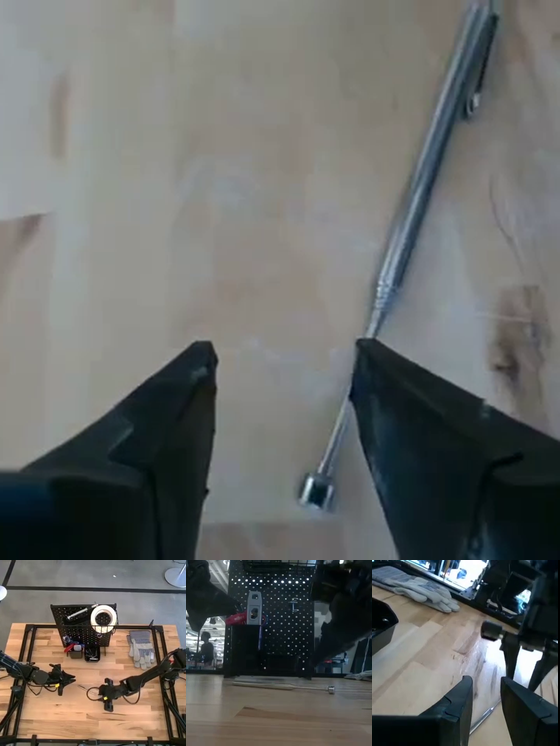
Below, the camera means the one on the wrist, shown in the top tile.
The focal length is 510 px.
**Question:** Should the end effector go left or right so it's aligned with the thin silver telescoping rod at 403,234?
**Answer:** It's right for the thin silver telescoping rod at 403,234.

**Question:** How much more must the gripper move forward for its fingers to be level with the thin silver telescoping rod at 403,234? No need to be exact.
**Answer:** Looks like 2 inches.

